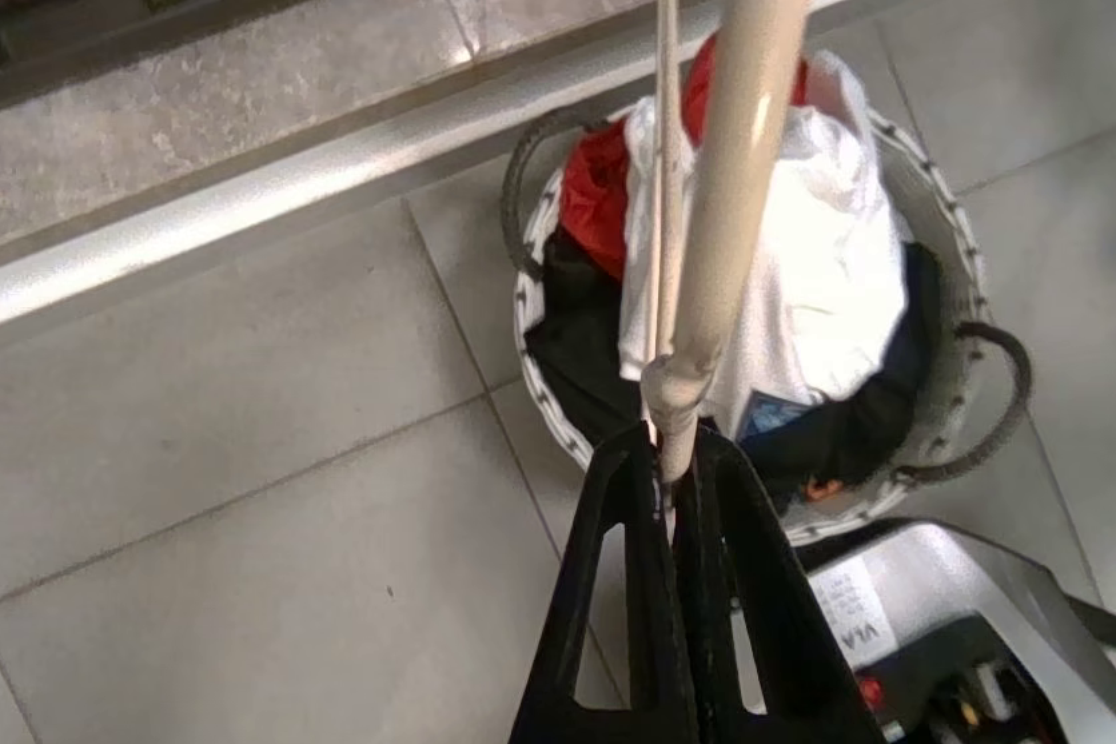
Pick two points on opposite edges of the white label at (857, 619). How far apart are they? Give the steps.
Actual span ≈ 9.7 cm
Opposite edges: (833, 565), (876, 659)
Apparent span = √((876 − 833)² + (659 − 565)²) = 103 px
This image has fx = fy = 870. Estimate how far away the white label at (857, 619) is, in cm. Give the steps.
Depth = focal length × actual span ÷ apparent span = 870 × 9.7 ÷ 103 = 81.9 cm
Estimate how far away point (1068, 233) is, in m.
1.060
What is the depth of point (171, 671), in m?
0.962
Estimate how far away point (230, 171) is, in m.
0.704
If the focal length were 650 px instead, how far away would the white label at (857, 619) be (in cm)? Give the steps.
Depth = focal length × actual span ÷ apparent span = 650 × 9.7 ÷ 103 = 61.2 cm
